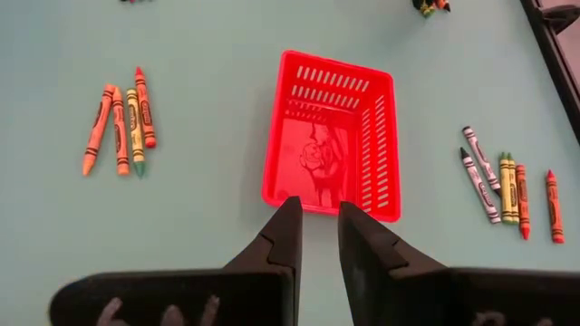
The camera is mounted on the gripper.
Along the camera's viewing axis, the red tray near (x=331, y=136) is 31.7 centimeters out.
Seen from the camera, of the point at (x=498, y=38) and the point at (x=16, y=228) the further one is the point at (x=498, y=38).
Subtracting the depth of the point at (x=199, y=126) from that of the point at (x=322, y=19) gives 9.7 centimeters.
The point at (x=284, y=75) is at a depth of 27.2 centimeters.
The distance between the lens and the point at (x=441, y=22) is 44.0 centimeters.
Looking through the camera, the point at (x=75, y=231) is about 23.1 centimeters away.
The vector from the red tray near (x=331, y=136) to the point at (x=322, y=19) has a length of 17.7 centimeters.
